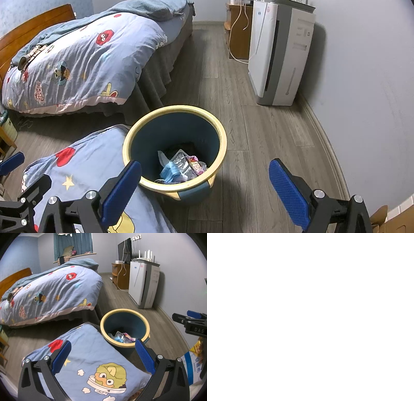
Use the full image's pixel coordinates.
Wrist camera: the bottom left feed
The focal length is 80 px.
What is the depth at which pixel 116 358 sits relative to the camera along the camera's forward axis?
29.4cm

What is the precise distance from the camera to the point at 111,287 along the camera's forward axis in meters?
1.534

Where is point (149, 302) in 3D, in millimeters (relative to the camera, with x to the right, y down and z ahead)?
(589, -198, 892)

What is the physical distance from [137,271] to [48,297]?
944 millimetres

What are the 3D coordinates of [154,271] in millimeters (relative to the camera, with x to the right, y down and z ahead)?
(549, -503, 620)

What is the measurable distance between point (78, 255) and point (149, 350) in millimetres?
3196

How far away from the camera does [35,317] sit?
52.2cm

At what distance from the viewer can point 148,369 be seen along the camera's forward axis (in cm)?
6.5

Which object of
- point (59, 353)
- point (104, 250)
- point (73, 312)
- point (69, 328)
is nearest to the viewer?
point (59, 353)

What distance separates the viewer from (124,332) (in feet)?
1.894

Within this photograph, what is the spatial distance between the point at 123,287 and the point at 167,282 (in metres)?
0.867

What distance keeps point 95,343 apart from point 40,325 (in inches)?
33.52

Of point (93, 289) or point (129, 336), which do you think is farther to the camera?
point (129, 336)

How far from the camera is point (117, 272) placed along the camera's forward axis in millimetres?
1233

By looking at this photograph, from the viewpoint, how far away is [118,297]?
1.181 metres

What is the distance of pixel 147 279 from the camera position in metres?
0.688

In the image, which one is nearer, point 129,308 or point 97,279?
point 97,279
